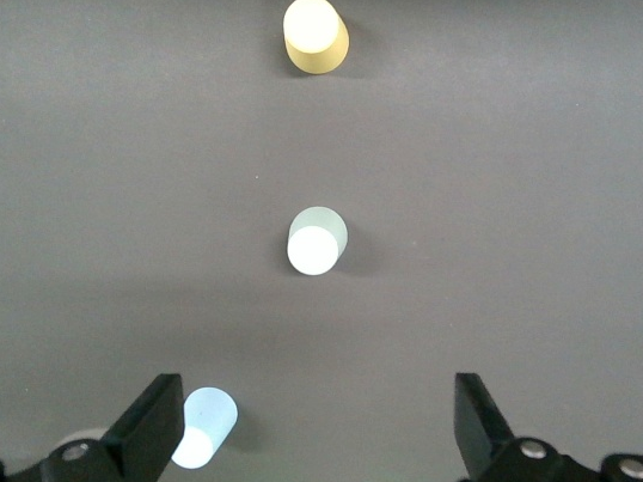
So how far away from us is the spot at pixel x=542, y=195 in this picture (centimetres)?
56.5cm.
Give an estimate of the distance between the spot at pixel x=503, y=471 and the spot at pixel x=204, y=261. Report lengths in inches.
21.6in.
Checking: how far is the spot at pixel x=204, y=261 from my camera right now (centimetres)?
61.2cm.
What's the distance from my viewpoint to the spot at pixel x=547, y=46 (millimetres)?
529mm.
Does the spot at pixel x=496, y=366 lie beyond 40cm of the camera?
Yes.
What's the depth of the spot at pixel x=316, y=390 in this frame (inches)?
25.2in.
